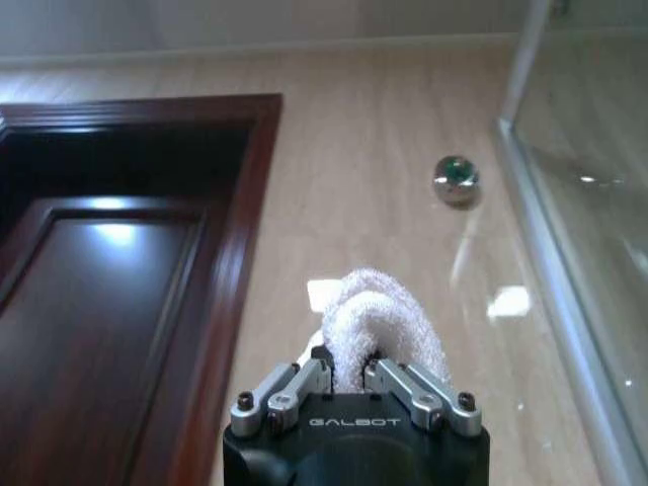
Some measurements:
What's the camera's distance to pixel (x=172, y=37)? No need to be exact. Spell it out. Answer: one hundred four centimetres
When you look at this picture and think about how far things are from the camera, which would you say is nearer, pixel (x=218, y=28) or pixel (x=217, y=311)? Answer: pixel (x=217, y=311)
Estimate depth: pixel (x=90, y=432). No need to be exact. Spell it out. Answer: fifty-seven centimetres
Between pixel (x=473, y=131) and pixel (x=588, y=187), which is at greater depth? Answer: pixel (x=473, y=131)
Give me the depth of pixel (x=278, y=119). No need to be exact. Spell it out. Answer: eighty-four centimetres
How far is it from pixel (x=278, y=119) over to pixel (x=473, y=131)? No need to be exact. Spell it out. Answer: forty-eight centimetres
